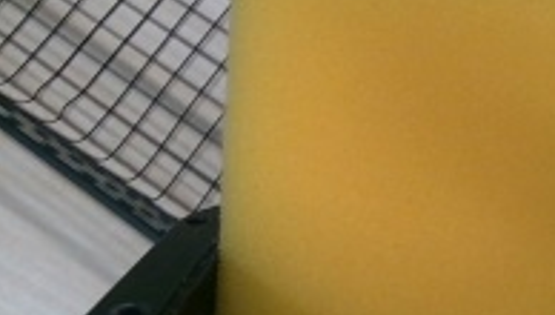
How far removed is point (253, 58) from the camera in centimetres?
8.1

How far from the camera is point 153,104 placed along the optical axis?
254 millimetres

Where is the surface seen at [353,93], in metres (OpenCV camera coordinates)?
(0.010, -0.008, 0.078)

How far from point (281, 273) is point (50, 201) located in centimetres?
19.4

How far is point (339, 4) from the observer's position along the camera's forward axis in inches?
3.13

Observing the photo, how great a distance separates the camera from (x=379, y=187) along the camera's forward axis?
7.6cm

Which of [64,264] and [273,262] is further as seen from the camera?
[64,264]

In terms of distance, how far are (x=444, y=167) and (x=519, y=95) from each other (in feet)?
0.043

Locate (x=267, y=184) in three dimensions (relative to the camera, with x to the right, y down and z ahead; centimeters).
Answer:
(-0.1, 0.3, 7.9)

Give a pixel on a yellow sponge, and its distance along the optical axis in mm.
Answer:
[479,239], 73 mm

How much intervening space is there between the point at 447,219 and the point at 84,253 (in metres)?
0.195

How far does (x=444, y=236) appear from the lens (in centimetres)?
7.4

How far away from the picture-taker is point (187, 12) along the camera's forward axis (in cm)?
26.2

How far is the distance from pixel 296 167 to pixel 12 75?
0.219m

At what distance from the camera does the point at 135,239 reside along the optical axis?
9.55 inches

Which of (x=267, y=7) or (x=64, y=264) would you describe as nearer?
(x=267, y=7)

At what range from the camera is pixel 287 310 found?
7.7 centimetres
